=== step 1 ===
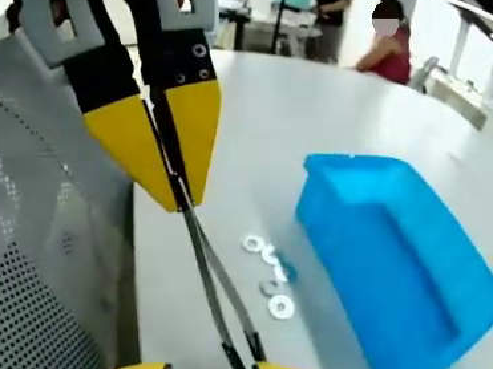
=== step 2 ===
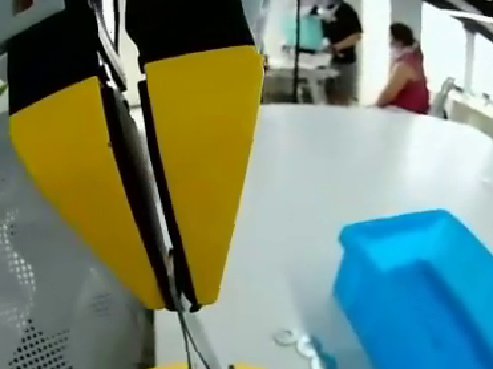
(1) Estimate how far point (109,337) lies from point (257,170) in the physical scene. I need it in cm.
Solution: 26.9 cm.
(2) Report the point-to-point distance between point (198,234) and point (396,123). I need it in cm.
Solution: 78.3 cm.
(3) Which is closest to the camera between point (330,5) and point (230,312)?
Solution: Point (230,312).
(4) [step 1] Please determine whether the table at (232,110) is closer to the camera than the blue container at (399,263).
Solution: No.
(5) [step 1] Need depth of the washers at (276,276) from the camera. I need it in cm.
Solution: 18.0 cm.
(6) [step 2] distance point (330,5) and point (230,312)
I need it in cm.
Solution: 210.7 cm.
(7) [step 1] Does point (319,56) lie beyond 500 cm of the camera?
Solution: No.
